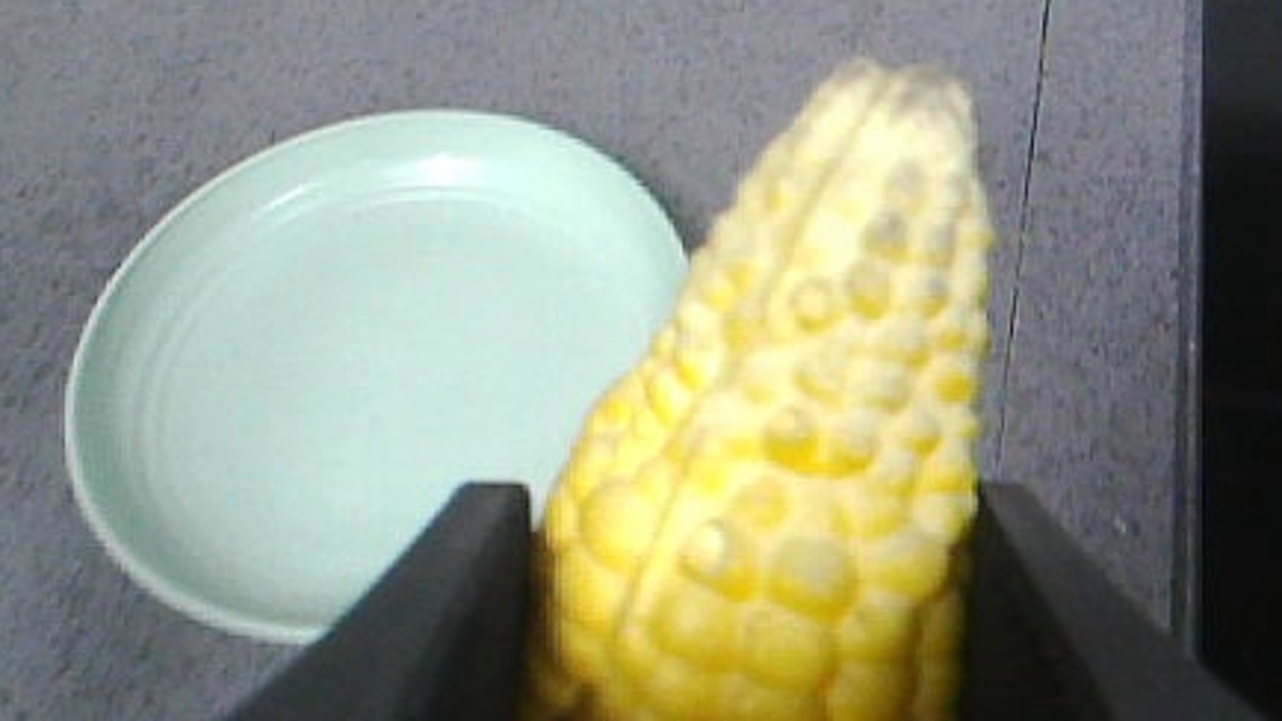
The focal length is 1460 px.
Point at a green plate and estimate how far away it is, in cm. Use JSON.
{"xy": [376, 317], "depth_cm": 50.4}
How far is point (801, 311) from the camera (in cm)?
10.8
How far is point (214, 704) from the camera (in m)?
0.43
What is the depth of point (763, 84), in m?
0.58
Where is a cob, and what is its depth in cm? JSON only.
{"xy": [737, 716], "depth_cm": 10.0}
